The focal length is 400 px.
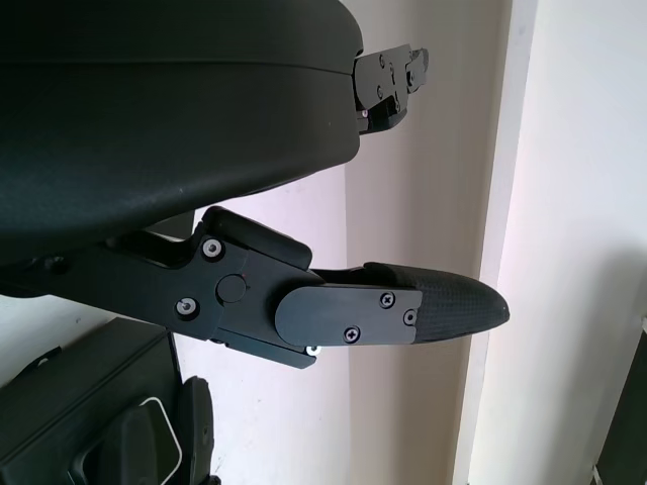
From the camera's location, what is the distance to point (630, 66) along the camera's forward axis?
395mm

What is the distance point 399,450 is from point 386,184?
49.0 centimetres

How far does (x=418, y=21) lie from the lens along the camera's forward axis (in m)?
0.42

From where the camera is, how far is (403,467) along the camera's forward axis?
71.6 cm

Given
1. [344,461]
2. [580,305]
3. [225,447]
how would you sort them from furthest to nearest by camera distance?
[344,461] > [580,305] > [225,447]

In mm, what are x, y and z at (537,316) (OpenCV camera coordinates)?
(288, 105, 528)

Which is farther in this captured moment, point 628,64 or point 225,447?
point 628,64

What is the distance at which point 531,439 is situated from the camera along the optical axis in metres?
0.62

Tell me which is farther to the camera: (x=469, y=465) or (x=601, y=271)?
(x=469, y=465)

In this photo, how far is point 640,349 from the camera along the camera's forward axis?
51.2 cm

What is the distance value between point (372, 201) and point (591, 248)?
0.27 meters

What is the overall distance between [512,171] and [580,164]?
89 millimetres

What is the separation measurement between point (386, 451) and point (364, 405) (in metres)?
0.11

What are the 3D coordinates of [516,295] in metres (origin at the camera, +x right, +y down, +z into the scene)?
(0.256, 0.075, 0.521)

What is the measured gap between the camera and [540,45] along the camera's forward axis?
0.40m

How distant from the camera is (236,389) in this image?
1.021 feet

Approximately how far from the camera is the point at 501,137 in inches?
16.23

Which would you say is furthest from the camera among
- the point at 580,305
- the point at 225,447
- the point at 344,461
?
the point at 344,461

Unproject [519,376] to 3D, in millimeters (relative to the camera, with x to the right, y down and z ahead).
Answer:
(286, 201, 573)

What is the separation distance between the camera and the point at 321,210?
452 mm

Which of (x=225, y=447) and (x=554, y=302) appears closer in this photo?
(x=225, y=447)

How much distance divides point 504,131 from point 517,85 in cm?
4.6

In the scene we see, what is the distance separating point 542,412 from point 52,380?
2.153 ft
